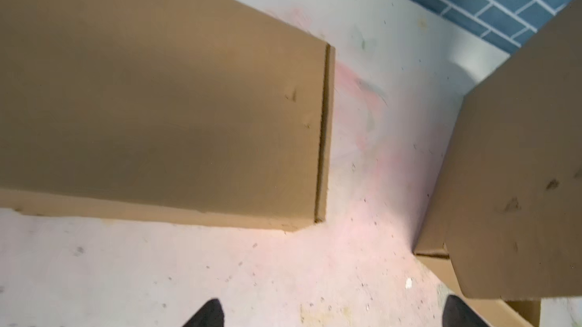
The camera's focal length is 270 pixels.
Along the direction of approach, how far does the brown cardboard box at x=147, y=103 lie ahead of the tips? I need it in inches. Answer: 4.2 inches
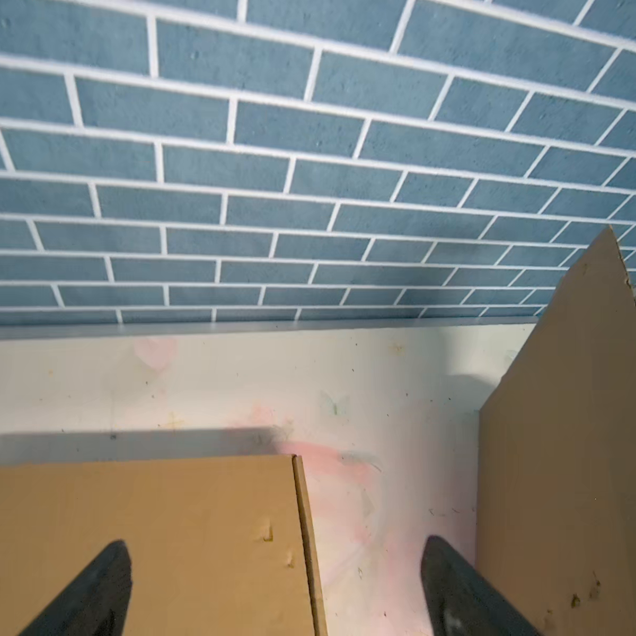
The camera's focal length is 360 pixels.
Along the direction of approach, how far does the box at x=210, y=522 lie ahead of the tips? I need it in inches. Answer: 5.7 inches
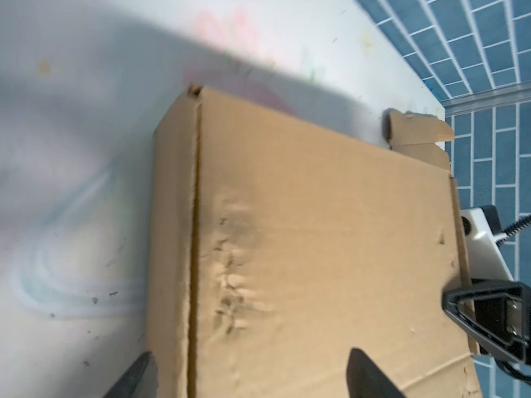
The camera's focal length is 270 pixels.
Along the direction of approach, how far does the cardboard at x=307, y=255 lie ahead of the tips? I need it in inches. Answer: 2.7 inches
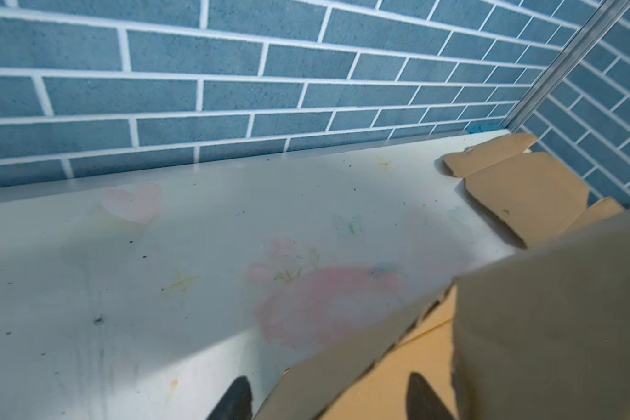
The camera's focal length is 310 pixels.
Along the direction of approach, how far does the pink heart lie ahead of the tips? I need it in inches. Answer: 8.3 inches
